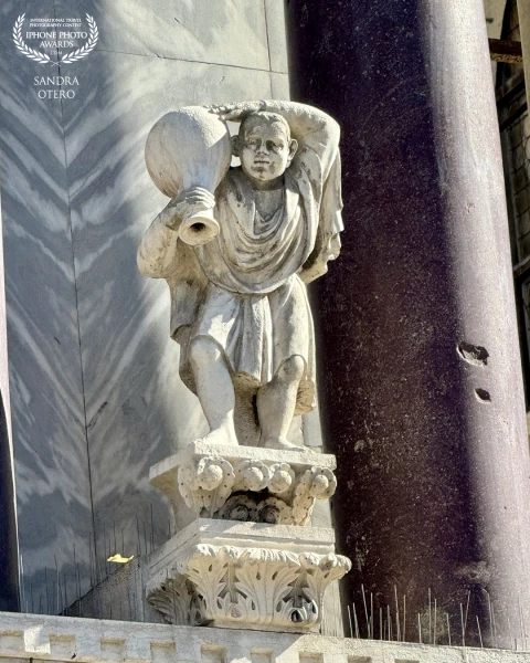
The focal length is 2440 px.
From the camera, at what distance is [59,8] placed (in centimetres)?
1273

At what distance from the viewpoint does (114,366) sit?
11.8 metres

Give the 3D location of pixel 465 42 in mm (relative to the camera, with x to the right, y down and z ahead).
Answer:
(967, -1394, 11766)

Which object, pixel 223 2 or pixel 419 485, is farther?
pixel 223 2

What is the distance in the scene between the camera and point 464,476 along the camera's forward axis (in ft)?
35.3

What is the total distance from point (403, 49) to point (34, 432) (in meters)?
2.54

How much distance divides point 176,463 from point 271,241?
42.8 inches

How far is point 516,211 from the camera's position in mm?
19250

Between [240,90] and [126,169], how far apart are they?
3.16 ft

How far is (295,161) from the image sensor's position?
10.5 meters

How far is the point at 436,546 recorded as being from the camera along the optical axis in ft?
35.0

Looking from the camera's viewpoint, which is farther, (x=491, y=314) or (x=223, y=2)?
(x=223, y=2)

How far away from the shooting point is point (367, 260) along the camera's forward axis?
11.4 m

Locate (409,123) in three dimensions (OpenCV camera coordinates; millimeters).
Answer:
(683, -986, 11547)

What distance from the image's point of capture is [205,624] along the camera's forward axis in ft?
31.2

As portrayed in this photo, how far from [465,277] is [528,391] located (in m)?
7.76

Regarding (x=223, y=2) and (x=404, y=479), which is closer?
(x=404, y=479)

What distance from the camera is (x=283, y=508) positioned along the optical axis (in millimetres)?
9789

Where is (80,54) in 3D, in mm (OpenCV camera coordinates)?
(-959, -1434, 12641)

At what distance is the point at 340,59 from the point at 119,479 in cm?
230

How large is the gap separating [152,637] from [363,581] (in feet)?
6.08
